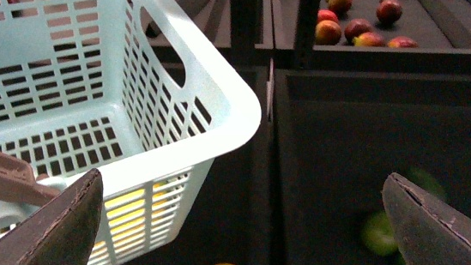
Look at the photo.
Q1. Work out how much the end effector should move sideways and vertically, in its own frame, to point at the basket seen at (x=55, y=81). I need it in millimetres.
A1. Move 199 millimetres left and 106 millimetres down.

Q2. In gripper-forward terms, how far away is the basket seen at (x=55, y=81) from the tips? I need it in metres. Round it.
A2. About 0.29 metres, forward only.

